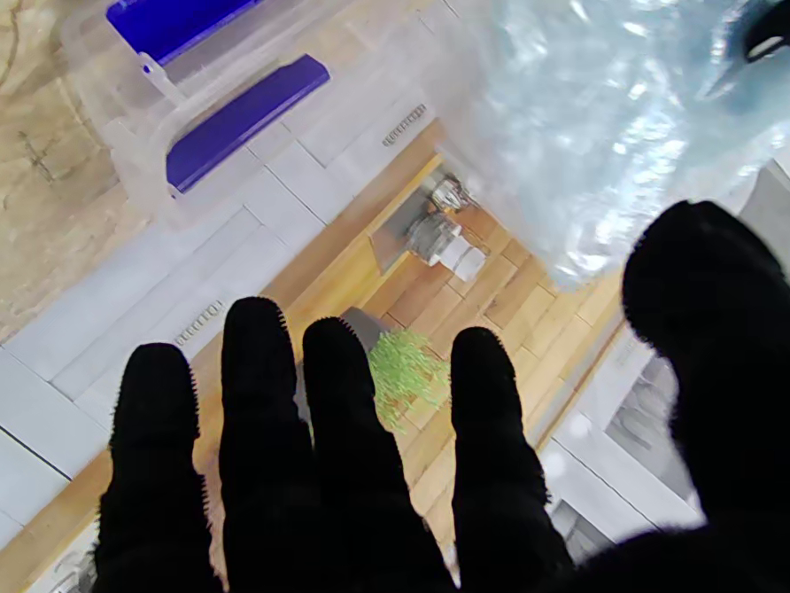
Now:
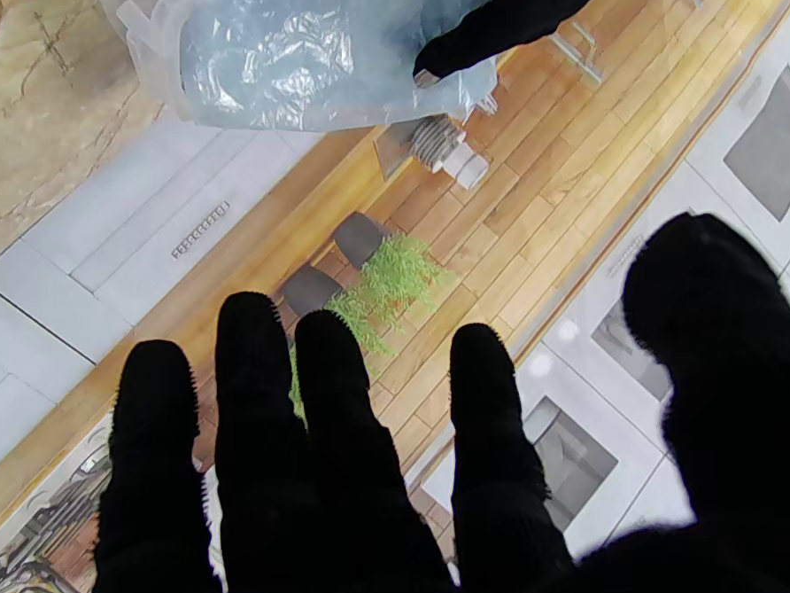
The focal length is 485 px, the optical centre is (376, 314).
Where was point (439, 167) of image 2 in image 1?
[436, 260]
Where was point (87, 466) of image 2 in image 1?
out of view
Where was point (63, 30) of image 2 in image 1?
[50, 146]
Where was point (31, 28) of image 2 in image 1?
[15, 147]
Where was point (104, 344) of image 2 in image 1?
[82, 457]
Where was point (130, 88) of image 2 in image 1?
[122, 196]
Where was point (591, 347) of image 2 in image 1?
[606, 443]
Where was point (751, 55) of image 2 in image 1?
hidden
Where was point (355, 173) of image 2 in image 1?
[351, 268]
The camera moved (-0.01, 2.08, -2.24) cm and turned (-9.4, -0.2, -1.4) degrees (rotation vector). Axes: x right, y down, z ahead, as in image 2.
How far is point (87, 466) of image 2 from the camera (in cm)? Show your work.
Match in image 1: out of view, so can't triangulate
Depth ~ 47.5 cm
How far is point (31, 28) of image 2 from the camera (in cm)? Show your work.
Match in image 1: (15, 147)
Lens distortion: small
Without the rotation = (15, 147) rotated by (9.4, 0.2, 1.4) degrees = (-4, 43)
Parallax in x = -4 - 31 = -35 px
Pixels from centre = -4 - 376 = -380 px
Depth = (focal length * move right - pixels from centre * move ahead) / parallax = (485 * (-0.01) - (-380) * (-2.24)) / (-35) = (-4.85 - 851.2) / (-35) = -856.05 / (-35) = 24.5 cm
